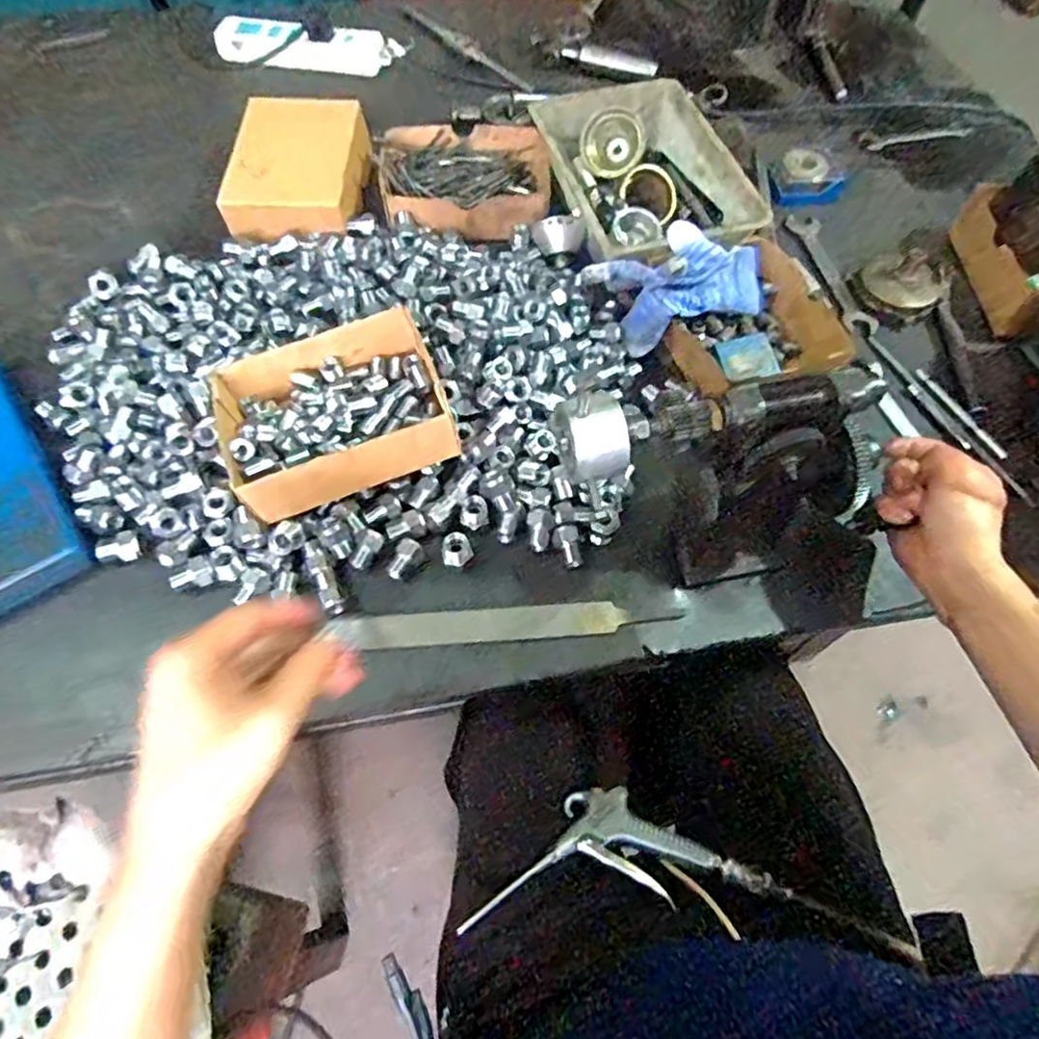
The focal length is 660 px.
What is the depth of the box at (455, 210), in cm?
68.5
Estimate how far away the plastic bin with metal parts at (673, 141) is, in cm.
68.2
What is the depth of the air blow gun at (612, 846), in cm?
53.4
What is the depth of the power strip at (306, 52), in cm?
82.2
